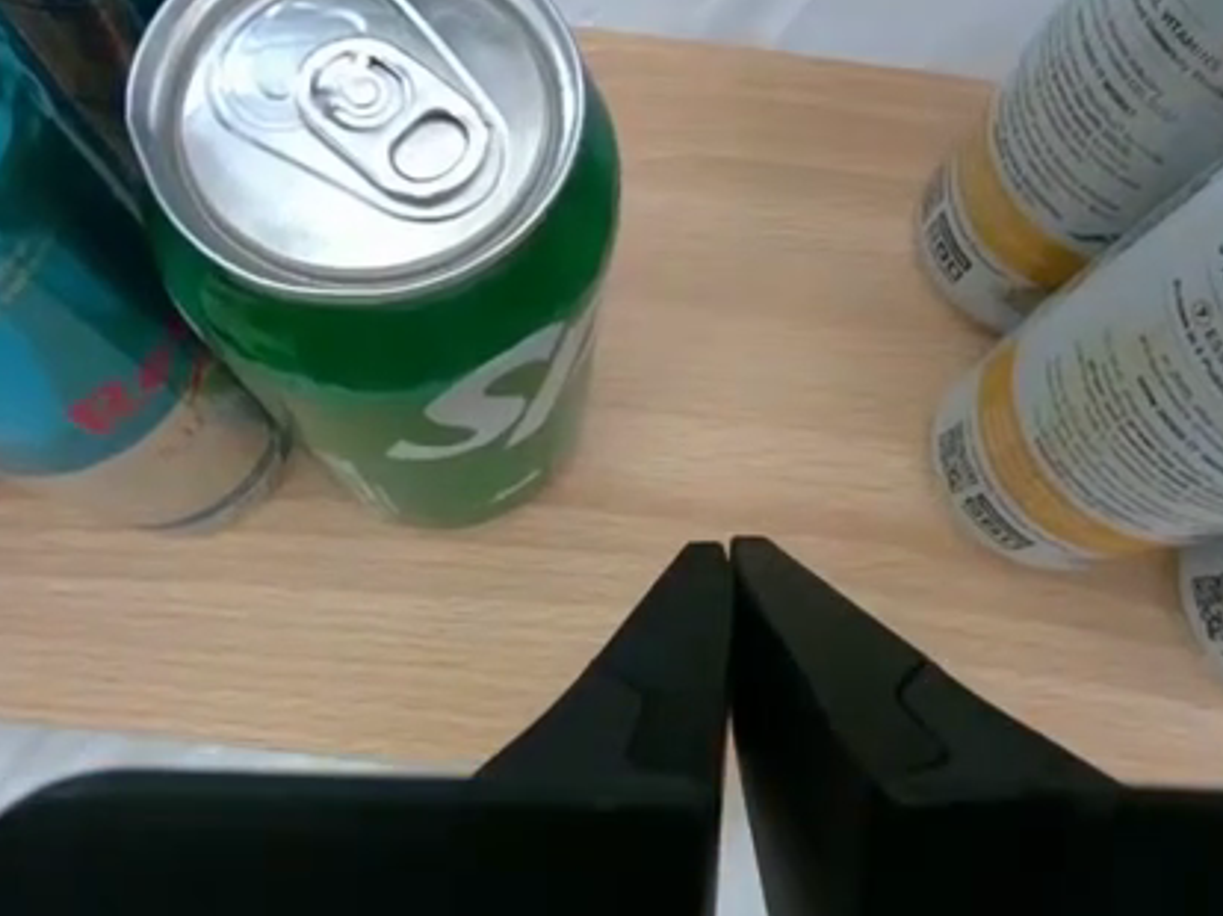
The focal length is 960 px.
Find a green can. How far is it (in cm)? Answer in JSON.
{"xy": [391, 208], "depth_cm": 11.1}
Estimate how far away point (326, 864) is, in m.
0.036
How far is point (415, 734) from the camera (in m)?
0.209
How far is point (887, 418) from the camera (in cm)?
23.8
